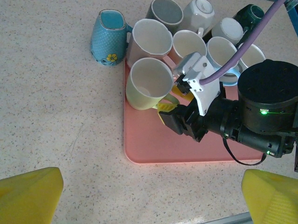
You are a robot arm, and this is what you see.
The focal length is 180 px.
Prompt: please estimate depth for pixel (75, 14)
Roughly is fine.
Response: 0.45 m.

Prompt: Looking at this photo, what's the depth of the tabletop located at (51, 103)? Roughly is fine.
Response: Its depth is about 0.37 m.

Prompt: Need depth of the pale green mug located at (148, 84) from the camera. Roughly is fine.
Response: Around 0.36 m.

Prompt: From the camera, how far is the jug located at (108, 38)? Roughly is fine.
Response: Close to 0.35 m.

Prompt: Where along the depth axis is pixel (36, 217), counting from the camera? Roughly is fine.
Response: 0.07 m or so.

